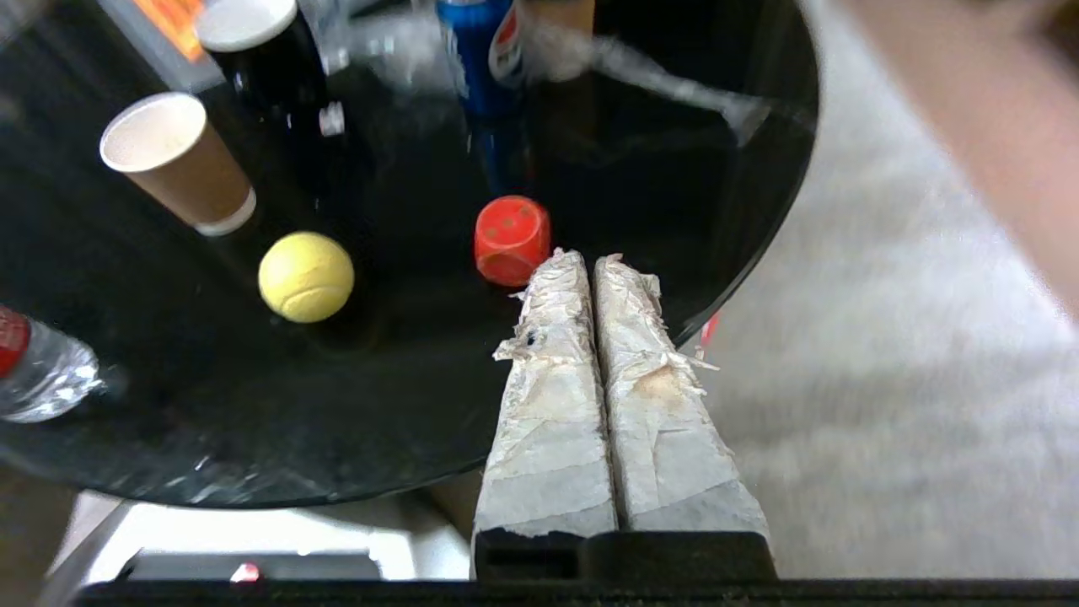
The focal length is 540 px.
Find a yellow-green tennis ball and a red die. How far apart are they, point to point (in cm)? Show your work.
Yellow-green tennis ball: pixel (307, 276), depth ≈ 37.7 cm
Red die: pixel (510, 239), depth ≈ 37.9 cm
Difference across the image ≈ 14.4 cm
Depth difference = 37.9 - 37.7 = 0.2 cm
Distance = √(difference across the image² + depth difference²) = √(14.4² + 0.2²) = 14.4 cm
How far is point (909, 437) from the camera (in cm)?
74.2
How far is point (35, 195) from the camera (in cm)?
52.2
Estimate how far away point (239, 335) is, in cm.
42.0
